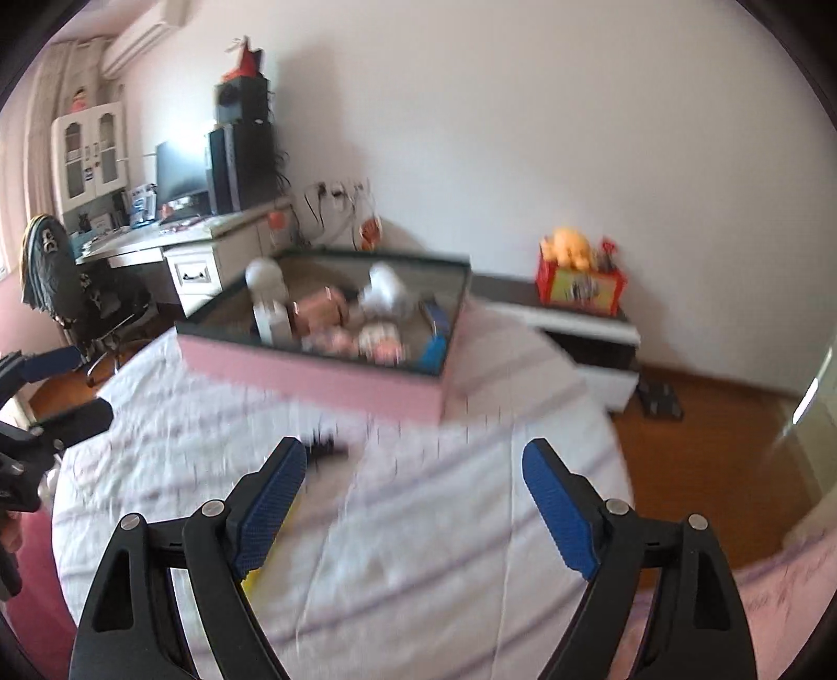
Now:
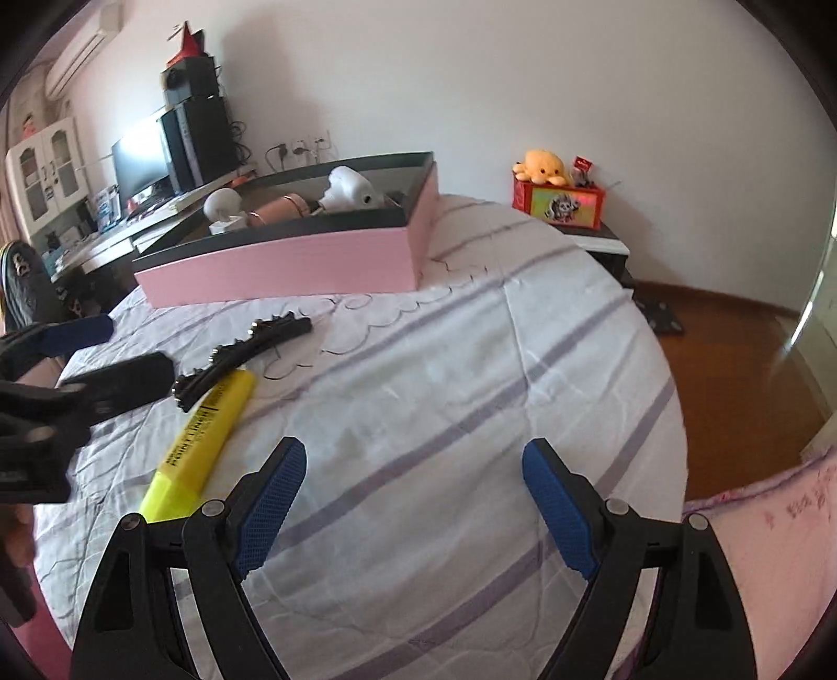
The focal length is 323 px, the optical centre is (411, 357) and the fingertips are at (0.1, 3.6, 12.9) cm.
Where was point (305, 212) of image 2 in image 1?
[345, 313]
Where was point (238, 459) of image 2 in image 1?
[287, 561]
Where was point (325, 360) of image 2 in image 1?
[358, 488]
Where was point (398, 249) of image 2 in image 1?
[427, 394]
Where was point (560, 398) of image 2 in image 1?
[532, 554]
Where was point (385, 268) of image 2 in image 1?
[414, 405]
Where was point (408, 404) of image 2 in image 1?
[421, 539]
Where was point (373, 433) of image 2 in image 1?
[393, 556]
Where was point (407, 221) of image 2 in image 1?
[439, 370]
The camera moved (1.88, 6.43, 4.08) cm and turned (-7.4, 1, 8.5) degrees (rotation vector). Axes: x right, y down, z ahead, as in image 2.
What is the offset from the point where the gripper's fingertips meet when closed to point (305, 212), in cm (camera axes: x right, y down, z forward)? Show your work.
In image 1: (345, 313)
Lens distortion: too large to triangulate
Depth by eye ~ 27.9 cm
Right of the camera ~ -10.4 cm
Down from the camera ~ -14.2 cm
Offset = (right, down, depth) - fingertips = (-10.4, -14.2, 27.9) - (0.1, 3.6, 12.9) = (-10.5, -17.8, 15.0) cm
Between the fingers? no
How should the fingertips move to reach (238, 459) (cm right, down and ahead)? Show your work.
In image 1: (287, 561)
Lens distortion: significant, but it mostly cancels in the depth
With the camera's turn undone = (287, 561) rotated by (7.4, -1, -8.5) degrees = (316, 523)
Parallax in x = 316 - 238 = 78 px
Pixels from centre = 316 - 411 = -95 px
Depth = (focal length * move right - pixels from centre * move ahead) / parallax = (323 * 1.88 - (-95) * 4.08) / 78 = (607.24 - (-387.6)) / 78 = 994.84 / 78 = 12.8 cm
Right of the camera ~ -8.0 cm
Down from the camera ~ 4.7 cm
Offset = (right, down, depth) - fingertips = (-8.0, 4.7, 12.8) - (0.1, 3.6, 12.9) = (-8.1, 1.1, -0.1) cm
Between the fingers? no
